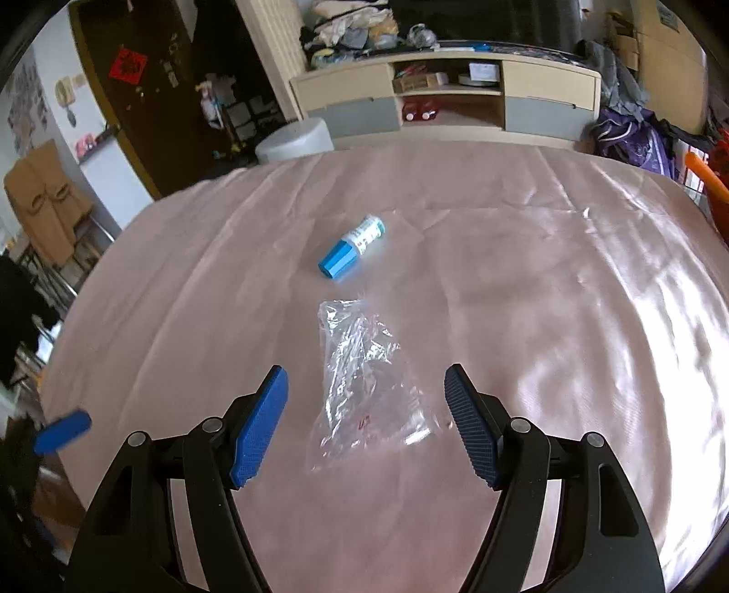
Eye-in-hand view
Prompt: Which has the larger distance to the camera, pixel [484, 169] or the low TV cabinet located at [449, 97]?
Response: The low TV cabinet located at [449, 97]

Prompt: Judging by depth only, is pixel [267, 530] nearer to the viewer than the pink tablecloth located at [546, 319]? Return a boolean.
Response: True

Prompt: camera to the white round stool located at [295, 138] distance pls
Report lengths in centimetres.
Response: 94.9 centimetres

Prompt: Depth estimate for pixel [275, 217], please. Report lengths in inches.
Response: 10.5 inches

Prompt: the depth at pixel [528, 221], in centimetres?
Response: 18.9 centimetres

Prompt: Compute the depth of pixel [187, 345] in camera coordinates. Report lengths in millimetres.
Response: 189 millimetres

